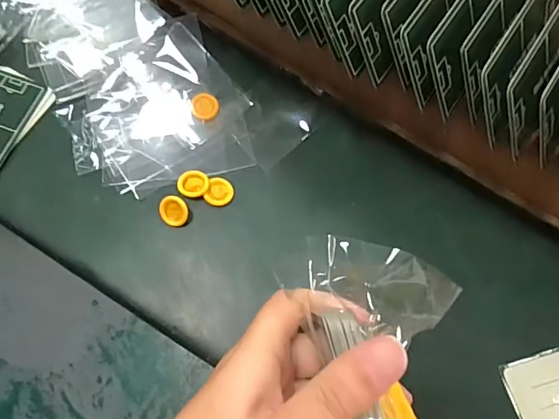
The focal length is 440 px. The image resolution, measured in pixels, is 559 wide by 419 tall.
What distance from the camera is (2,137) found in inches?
12.36

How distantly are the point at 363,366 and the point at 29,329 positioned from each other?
3.429ft

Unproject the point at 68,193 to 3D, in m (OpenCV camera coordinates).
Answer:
(-0.146, -0.011, 0.298)

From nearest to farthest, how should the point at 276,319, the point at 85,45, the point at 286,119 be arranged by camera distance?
the point at 276,319, the point at 286,119, the point at 85,45

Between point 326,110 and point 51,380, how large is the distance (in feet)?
3.09

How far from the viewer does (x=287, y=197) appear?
0.993ft

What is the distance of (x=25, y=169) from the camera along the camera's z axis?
1.001 ft

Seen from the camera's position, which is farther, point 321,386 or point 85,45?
point 85,45

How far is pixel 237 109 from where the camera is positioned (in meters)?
0.32

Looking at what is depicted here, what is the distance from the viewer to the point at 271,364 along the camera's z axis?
181 mm

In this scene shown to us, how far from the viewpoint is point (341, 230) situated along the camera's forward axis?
0.977 ft

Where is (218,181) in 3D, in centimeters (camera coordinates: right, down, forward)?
(-4.2, -2.0, 30.1)

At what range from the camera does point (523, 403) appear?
25.9 centimetres

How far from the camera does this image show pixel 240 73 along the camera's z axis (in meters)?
0.33

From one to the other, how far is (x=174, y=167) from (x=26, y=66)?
5.94 inches

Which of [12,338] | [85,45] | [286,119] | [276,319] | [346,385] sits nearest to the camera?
[346,385]

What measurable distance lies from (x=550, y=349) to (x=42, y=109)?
0.38 metres

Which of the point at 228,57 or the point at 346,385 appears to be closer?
the point at 346,385

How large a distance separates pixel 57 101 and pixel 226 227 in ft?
0.54

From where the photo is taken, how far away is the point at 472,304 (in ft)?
0.93

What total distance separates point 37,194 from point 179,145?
0.337 ft

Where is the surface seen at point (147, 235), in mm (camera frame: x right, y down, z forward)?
(-89, 17, 293)

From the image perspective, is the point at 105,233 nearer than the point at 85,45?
Yes
